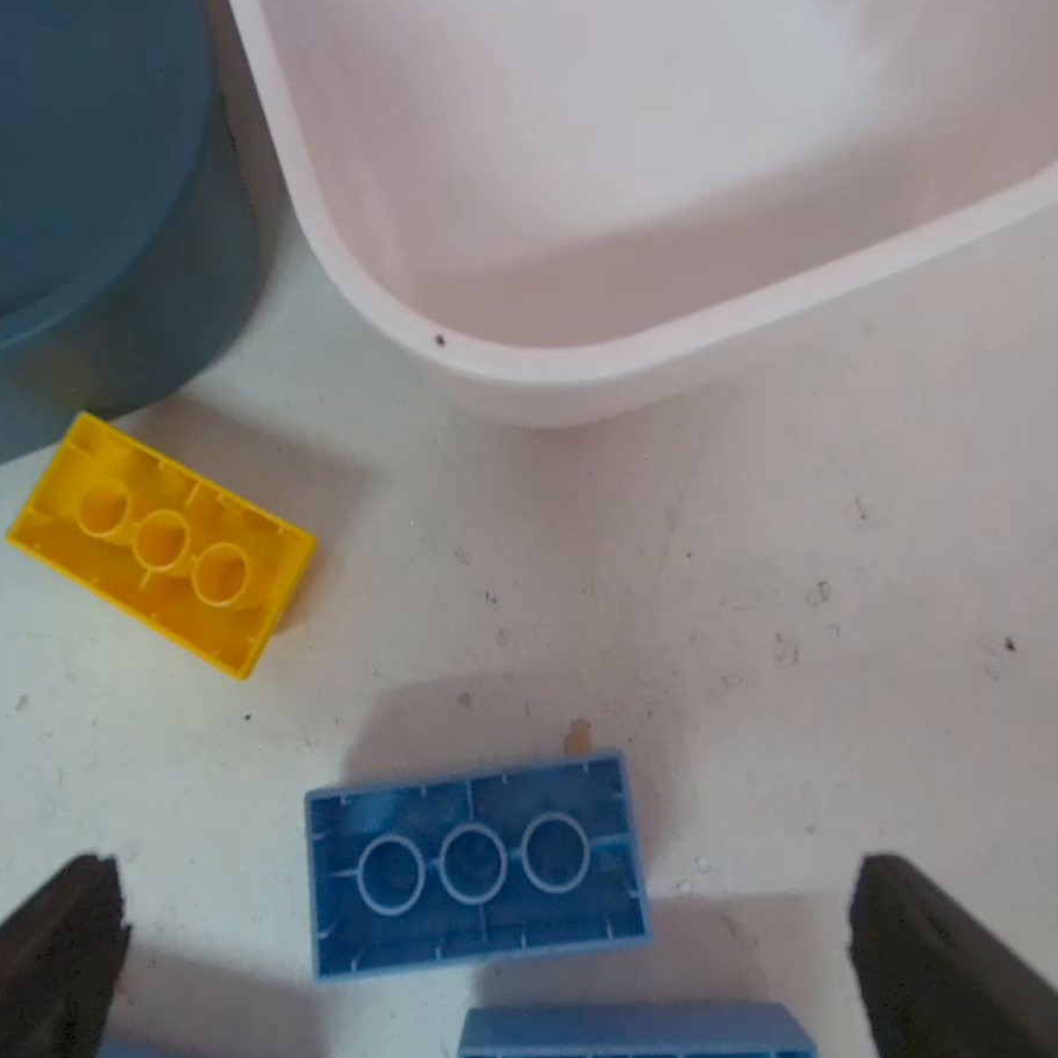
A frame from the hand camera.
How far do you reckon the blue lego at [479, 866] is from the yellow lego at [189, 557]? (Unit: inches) roughly 3.4 in
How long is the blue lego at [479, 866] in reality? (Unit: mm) roughly 64 mm
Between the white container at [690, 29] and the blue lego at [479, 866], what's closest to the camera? the blue lego
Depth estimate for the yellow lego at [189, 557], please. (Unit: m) roughly 0.173 m
